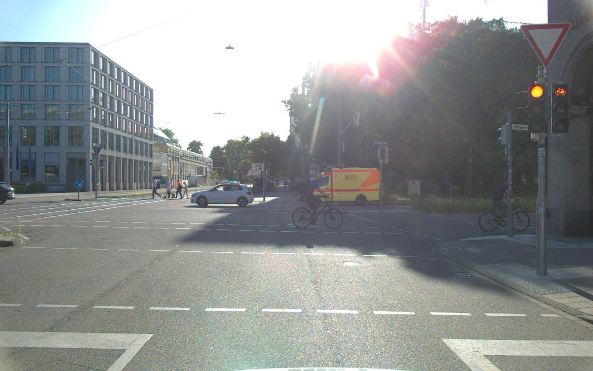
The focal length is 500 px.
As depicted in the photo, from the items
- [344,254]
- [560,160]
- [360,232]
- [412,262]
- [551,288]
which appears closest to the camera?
[551,288]

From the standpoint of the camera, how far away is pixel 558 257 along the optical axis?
10.2 meters

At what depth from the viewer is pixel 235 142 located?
79.0 meters

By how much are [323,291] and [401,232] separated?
30.5 ft

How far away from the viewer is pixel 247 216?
71.4 feet

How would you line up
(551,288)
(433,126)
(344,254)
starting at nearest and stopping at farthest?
(551,288) < (344,254) < (433,126)

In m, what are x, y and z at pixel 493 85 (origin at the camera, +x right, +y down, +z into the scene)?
(17.19, -8.26, 44.73)

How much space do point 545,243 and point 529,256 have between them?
2138mm

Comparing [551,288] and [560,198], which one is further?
[560,198]

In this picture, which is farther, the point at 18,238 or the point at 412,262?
the point at 18,238

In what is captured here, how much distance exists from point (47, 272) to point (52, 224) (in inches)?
391

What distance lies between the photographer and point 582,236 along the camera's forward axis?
525 inches

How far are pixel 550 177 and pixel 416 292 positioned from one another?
9.13 metres

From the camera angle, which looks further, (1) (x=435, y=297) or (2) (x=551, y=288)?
(2) (x=551, y=288)

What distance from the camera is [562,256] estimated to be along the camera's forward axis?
1023cm

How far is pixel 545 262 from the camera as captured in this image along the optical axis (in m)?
9.68

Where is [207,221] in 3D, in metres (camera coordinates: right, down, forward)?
(-3.63, 1.42, 19.21)

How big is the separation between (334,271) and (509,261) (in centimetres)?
378

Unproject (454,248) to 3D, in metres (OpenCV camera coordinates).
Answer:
(3.82, 1.57, 12.45)

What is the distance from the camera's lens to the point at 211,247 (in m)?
11.9

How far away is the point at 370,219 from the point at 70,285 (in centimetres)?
1486

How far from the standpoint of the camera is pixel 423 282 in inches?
326

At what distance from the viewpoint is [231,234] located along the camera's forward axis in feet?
49.6
